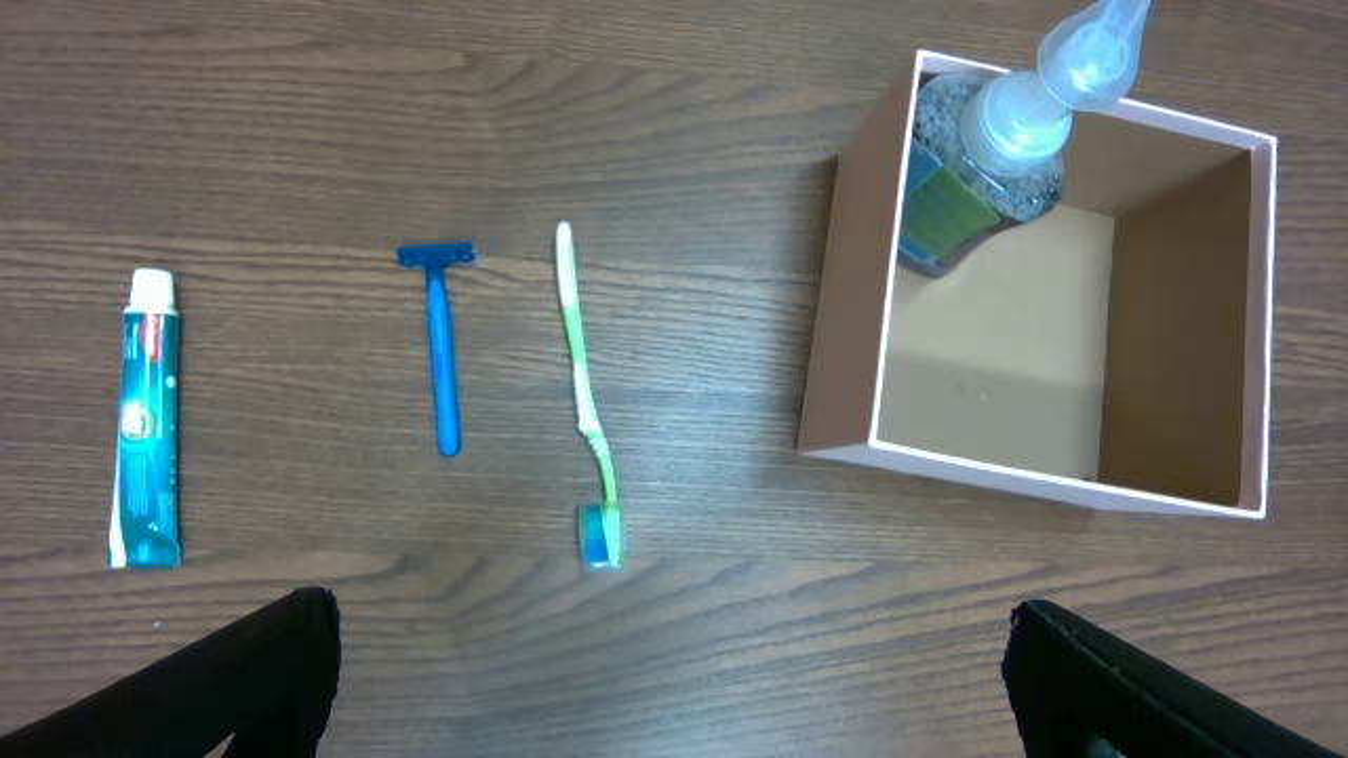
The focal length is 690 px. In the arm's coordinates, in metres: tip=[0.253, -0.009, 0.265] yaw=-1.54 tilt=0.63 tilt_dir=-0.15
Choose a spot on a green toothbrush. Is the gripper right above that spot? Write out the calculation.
Green toothbrush: at (597, 516)
Spot straight below the gripper: (606, 526)
Gap right in the image ≈ -0.006 m
Gap up in the image ≈ 0.005 m
Image right, in the arm's axes = (cos(yaw), sin(yaw)) = (cos(-1.54), sin(-1.54)) = (0.031, -1.000)
Image up, in the arm's axes = (-sin(yaw), cos(yaw)) = (1.000, 0.031)
Move = gap right × image right + gap up × image up = -0.006 × (0.031, -1.000) + 0.005 × (1.000, 0.031) = (0.005, 0.006) m
New position = tip + move = (0.253, -0.009) + (0.005, 0.006) = (0.258, -0.003) m
Distance to move = √(0.005² + 0.006²) = 0.008 m
Lined up (within 0.02 m)? 0.008 < 0.02, so yes
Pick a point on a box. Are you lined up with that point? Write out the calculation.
Box: at (1049, 375)
Spot straight below the gripper: (606, 526)
Gap right in the image ≈ 0.263 m
Gap up in the image ≈ 0.090 m
Image right, in the arm's axes = (cos(yaw), sin(yaw)) = (cos(-1.54), sin(-1.54)) = (0.031, -1.000)
Image up, in the arm's axes = (-sin(yaw), cos(yaw)) = (1.000, 0.031)
Move = gap right × image right + gap up × image up = 0.263 × (0.031, -1.000) + 0.090 × (1.000, 0.031) = (0.098, -0.260) m
New position = tip + move = (0.253, -0.009) + (0.098, -0.260) = (0.351, -0.269) m
Distance to move = √(0.098² + (-0.260)²) = 0.278 m
Lined up (within 0.02 m)? 0.278 ≥ 0.02, so no
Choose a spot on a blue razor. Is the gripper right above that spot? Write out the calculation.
Blue razor: at (428, 255)
Spot straight below the gripper: (606, 526)
Gap right in the image ≈ -0.101 m
Gap up in the image ≈ 0.142 m
Image right, in the arm's axes = (cos(yaw), sin(yaw)) = (cos(-1.54), sin(-1.54)) = (0.031, -1.000)
Image up, in the arm's axes = (-sin(yaw), cos(yaw)) = (1.000, 0.031)
Move = gap right × image right + gap up × image up = -0.101 × (0.031, -1.000) + 0.142 × (1.000, 0.031) = (0.139, 0.105) m
New position = tip + move = (0.253, -0.009) + (0.139, 0.105) = (0.392, 0.096) m
Distance to move = √(0.139² + 0.105²) = 0.174 m
Lined up (within 0.02 m)? 0.174 ≥ 0.02, so no
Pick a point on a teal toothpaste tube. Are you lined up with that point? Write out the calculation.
Teal toothpaste tube: at (142, 529)
Spot straight below the gripper: (606, 526)
Gap right in the image ≈ -0.225 m
Gap up in the image ≈ -0.004 m
Image right, in the arm's axes = (cos(yaw), sin(yaw)) = (cos(-1.54), sin(-1.54)) = (0.031, -1.000)
Image up, in the arm's axes = (-sin(yaw), cos(yaw)) = (1.000, 0.031)
Move = gap right × image right + gap up × image up = -0.225 × (0.031, -1.000) + (-0.004) × (1.000, 0.031) = (-0.011, 0.225) m
New position = tip + move = (0.253, -0.009) + (-0.011, 0.225) = (0.242, 0.216) m
Distance to move = √((-0.011)² + 0.225²) = 0.225 m
Lined up (within 0.02 m)? 0.225 ≥ 0.02, so no
